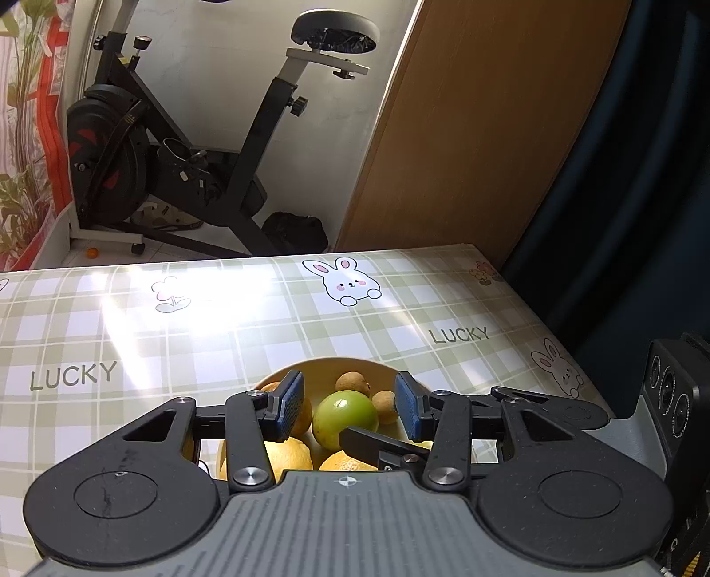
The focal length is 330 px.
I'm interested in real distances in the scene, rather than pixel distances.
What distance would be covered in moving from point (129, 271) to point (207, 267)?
92mm

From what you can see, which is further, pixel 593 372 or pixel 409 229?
pixel 409 229

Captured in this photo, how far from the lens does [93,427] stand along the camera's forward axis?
0.601 feet

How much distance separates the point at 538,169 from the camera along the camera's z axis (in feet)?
1.494

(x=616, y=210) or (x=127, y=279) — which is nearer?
(x=127, y=279)

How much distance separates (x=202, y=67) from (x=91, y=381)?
44.24 inches

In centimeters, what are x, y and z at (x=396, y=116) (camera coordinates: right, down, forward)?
(7.2, -27.0, 43.3)

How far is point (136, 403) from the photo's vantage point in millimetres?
212

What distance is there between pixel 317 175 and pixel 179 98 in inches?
24.19

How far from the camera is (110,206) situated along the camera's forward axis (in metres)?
0.874

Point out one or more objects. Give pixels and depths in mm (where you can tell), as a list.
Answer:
- exercise bike (177, 147): 645 mm
- green round fruit (343, 417): 212 mm
- wooden panel (480, 124): 423 mm
- orange fruit (343, 462)
- table (177, 329): 276 mm
- cream bowl (320, 365): 263 mm

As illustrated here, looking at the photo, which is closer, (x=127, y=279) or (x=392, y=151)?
(x=127, y=279)

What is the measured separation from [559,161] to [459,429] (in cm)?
54.9

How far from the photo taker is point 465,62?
0.363m

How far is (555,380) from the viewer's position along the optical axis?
0.361 metres

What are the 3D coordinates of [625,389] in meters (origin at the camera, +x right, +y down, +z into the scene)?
(0.414, 0.134, 0.353)

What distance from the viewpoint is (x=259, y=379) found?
0.873 feet

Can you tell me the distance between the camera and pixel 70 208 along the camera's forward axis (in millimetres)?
757
